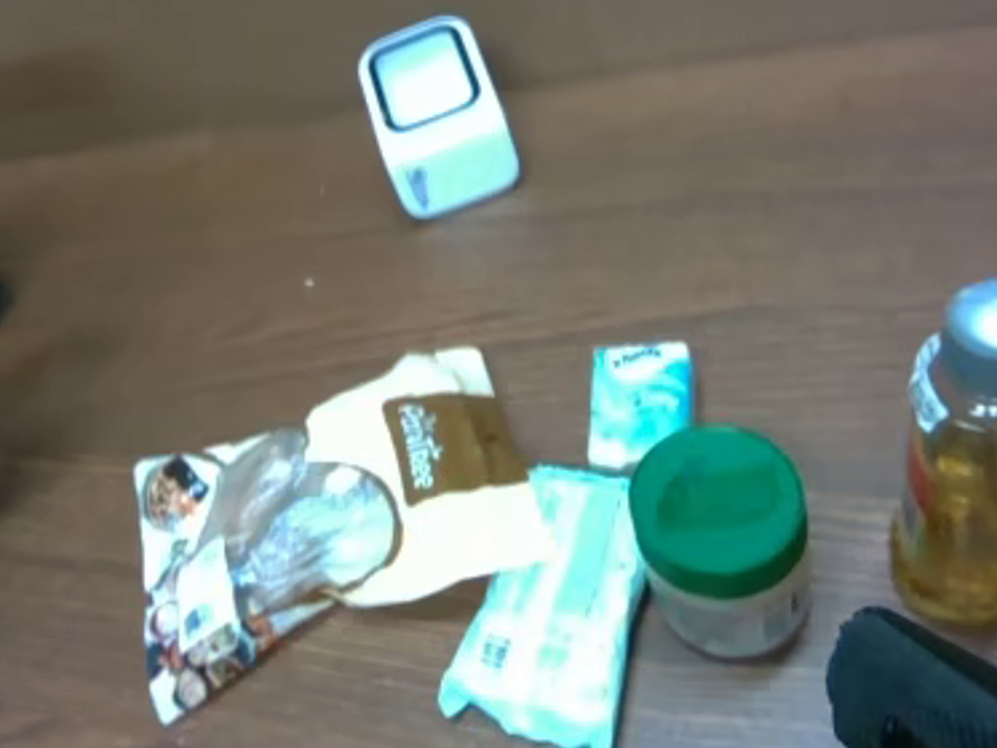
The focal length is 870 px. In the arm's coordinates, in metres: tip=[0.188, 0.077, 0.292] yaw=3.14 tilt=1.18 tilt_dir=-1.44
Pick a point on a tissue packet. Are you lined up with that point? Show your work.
Tissue packet: pixel (543, 653)
Where the gripper would land if lowered straight down: below the image
Offset right in the image ~ -0.037 m
Offset up in the image ~ 0.110 m
Image right, in the arm's axes = (cos(yaw), sin(yaw)) = (cos(3.14), sin(3.14)) = (-1.000, 0.002)
Image up, in the arm's axes = (-sin(yaw), cos(yaw)) = (-0.002, -1.000)
Move = offset right * image right + offset up * image up = -0.037 * (-1.000, 0.002) + 0.110 * (-0.002, -1.000) = (0.037, -0.110) m
Goal = tip + move = (0.188, 0.077) + (0.037, -0.110) = (0.225, -0.033) m
Length of the move = sqrt(0.037**2 + (-0.110)**2) = 0.116 m
Lined up (within 0.02 m)? 0.116 >= 0.02, so no
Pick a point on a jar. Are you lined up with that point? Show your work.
Jar: pixel (715, 484)
Where the gripper would land if lowered straight down: below the image
Offset right in the image ~ 0.046 m
Offset up in the image ~ 0.143 m
Image right, in the arm's axes = (cos(yaw), sin(yaw)) = (cos(3.14), sin(3.14)) = (-1.000, 0.002)
Image up, in the arm's axes = (-sin(yaw), cos(yaw)) = (-0.002, -1.000)
Move = offset right * image right + offset up * image up = 0.046 * (-1.000, 0.002) + 0.143 * (-0.002, -1.000) = (-0.046, -0.143) m
Goal = tip + move = (0.188, 0.077) + (-0.046, -0.143) = (0.142, -0.066) m
Length of the move = sqrt((-0.046)**2 + (-0.143)**2) = 0.150 m
Lined up (within 0.02 m)? 0.150 >= 0.02, so no
